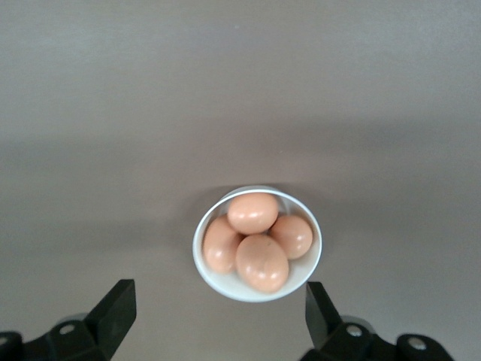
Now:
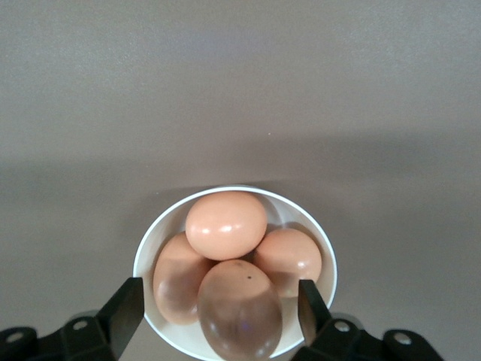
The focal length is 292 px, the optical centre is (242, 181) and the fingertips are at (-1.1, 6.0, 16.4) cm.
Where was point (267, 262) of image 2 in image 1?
[278, 235]
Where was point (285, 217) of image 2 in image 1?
[290, 207]
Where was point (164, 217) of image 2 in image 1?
[213, 209]
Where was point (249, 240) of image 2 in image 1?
[267, 222]
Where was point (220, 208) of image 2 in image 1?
[250, 203]
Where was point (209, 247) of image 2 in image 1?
[242, 227]
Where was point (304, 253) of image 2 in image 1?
[301, 231]
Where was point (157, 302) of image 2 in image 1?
[207, 259]
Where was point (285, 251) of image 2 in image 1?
[290, 230]
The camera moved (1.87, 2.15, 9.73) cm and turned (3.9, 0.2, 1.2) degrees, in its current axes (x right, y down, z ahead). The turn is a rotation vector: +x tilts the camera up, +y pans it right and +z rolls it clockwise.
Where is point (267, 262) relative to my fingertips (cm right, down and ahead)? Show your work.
In image 1: (278, 235)
Lens distortion: small, but the shift is too small to rely on once the turn is undone
Depth by eye ~ 17.0 cm
Right of the camera = (x - centre x) * depth / focal length = (267 - 242) * 17.0 / 292 = 1.5 cm
Down from the camera = (y - centre y) * depth / focal length = (262 - 181) * 17.0 / 292 = 4.7 cm
Offset = (right, down, depth) - fingertips = (1.5, 4.7, 17.0) - (-1.1, 6.0, 16.4) = (2.6, -1.3, 0.6) cm
Between the fingers? maybe
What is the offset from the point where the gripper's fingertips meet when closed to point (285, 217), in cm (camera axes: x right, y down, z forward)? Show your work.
In image 1: (290, 207)
Lens distortion: small
Without the rotation = (290, 207) rotated by (-3.9, -0.2, -1.2) degrees = (290, 226)
Parallax in y = 226 - 217 = 9 px, too small to triangulate
Depth by eye ~ 19.3 cm
Right of the camera = (x - centre x) * depth / focal length = (285 - 242) * 19.3 / 292 = 2.8 cm
Down from the camera = (y - centre y) * depth / focal length = (217 - 181) * 19.3 / 292 = 2.4 cm
Offset = (right, down, depth) - fingertips = (2.8, 2.4, 19.3) - (-1.1, 6.0, 16.4) = (3.9, -3.6, 2.9) cm
Between the fingers? no
